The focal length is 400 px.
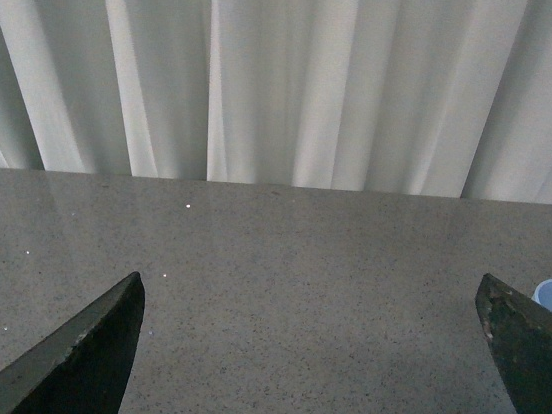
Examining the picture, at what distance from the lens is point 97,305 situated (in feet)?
0.272

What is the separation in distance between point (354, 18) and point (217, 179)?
32.9cm

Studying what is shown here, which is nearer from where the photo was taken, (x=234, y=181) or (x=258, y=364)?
(x=258, y=364)

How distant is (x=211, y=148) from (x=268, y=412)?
0.415 metres

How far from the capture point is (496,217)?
0.618 m

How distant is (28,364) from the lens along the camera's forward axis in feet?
0.218

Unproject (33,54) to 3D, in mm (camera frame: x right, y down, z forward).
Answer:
(-350, -220, 563)

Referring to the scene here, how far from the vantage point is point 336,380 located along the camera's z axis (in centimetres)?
37.0

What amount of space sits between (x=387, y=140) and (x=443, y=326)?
313mm

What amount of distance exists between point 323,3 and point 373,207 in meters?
0.305

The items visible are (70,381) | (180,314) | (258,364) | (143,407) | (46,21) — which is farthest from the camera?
(46,21)

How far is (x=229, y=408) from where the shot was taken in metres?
0.343

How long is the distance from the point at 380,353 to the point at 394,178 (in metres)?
0.355

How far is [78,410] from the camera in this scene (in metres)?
0.071

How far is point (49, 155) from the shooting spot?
67.7cm

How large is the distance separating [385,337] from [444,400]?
3.09 inches

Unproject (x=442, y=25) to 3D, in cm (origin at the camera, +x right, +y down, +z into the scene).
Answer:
(22.3, -24.4, 53.3)

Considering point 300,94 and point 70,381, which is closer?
point 70,381

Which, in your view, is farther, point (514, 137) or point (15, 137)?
point (15, 137)

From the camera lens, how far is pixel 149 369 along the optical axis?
373 mm

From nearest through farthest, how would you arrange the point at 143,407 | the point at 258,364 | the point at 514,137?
the point at 143,407
the point at 258,364
the point at 514,137

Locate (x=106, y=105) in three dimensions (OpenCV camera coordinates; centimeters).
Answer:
(-27.5, -16.5, 64.0)

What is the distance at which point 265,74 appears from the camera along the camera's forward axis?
23.01 inches
